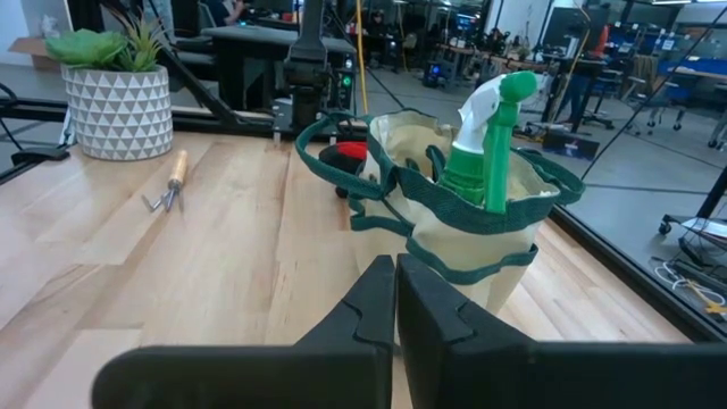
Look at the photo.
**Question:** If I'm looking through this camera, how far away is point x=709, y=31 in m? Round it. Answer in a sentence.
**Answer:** Point x=709, y=31 sits 4.8 metres from the camera.

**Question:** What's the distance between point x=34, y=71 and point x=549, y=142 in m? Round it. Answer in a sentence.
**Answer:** The 3D distance between point x=34, y=71 and point x=549, y=142 comes to 6.1 metres.

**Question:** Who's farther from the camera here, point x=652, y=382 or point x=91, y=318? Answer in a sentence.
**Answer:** Seen from the camera, of point x=652, y=382 and point x=91, y=318 the further one is point x=91, y=318.

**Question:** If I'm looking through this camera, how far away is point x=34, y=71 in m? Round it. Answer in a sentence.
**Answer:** The depth of point x=34, y=71 is 4.3 metres.

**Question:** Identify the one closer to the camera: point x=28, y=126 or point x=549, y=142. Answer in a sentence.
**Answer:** Checking point x=28, y=126 against point x=549, y=142, the one with less depth is point x=28, y=126.

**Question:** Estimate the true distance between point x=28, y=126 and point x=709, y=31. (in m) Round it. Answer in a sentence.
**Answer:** The real-world distance between point x=28, y=126 and point x=709, y=31 is approximately 7.0 metres.

